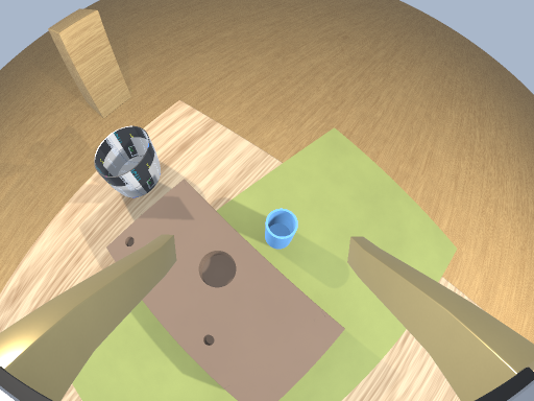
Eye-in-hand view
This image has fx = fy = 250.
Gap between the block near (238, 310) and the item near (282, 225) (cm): 2.1
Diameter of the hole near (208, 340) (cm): 0.9
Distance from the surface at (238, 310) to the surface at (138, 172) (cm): 17.2
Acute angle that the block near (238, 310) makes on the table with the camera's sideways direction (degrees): 43
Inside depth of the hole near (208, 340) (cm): 1.1
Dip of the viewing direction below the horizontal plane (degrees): 64
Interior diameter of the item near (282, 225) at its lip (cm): 2.6
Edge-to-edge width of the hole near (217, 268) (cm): 3.2
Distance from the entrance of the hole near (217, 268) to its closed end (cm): 1.5
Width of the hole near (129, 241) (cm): 1.0
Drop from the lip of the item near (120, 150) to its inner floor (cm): 5.2
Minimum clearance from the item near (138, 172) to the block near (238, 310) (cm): 4.5
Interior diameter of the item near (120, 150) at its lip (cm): 6.9
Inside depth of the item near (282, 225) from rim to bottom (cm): 3.2
